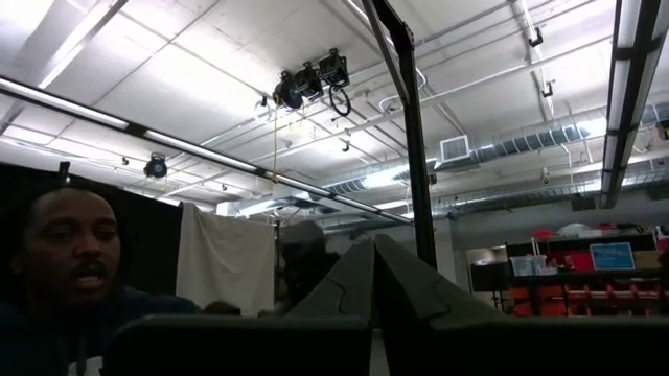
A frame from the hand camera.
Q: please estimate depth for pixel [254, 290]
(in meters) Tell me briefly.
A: I'd estimate 2.88 m.
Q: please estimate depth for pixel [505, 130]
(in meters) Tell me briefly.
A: I'd estimate 3.84 m.
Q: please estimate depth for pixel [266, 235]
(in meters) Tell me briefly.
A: I'd estimate 3.16 m.
